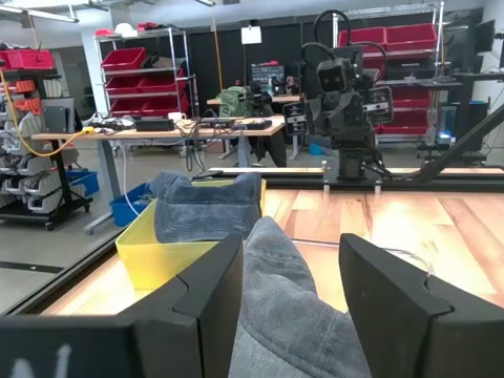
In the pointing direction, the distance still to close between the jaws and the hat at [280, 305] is 2.7 inches.
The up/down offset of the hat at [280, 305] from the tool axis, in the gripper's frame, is 3.0 inches down.
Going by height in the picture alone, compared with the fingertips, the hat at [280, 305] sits lower.
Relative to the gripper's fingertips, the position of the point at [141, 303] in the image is lower.
